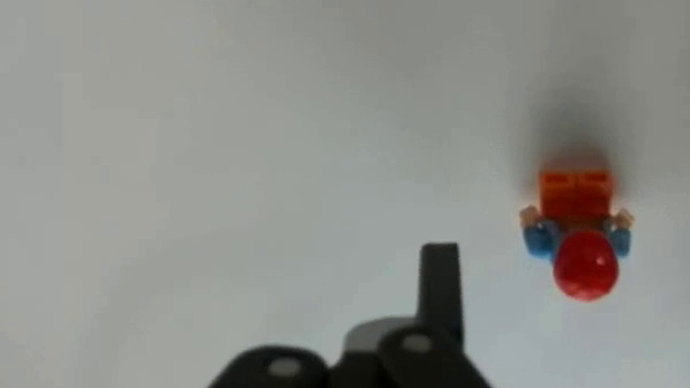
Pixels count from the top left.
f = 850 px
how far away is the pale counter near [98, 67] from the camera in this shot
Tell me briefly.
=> Somewhere near 19.0 cm.
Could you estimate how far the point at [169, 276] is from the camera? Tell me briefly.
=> I'd estimate 21.1 cm.
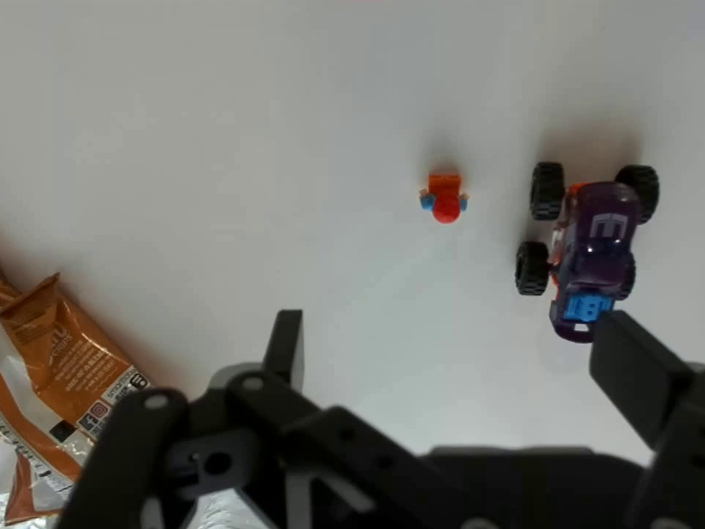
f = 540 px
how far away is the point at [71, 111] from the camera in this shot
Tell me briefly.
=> Somewhere near 27.3 cm.
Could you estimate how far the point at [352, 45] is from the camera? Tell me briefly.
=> I'd estimate 24.9 cm.
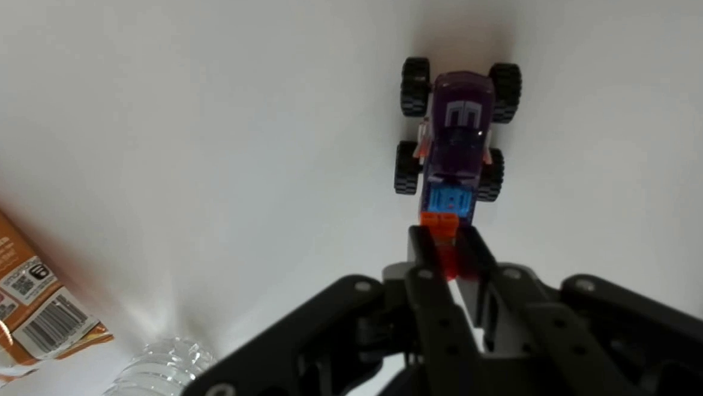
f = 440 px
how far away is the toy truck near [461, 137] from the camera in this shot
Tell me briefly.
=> Somewhere near 18.6 cm.
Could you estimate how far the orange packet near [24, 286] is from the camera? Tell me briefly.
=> I'd estimate 27.0 cm.
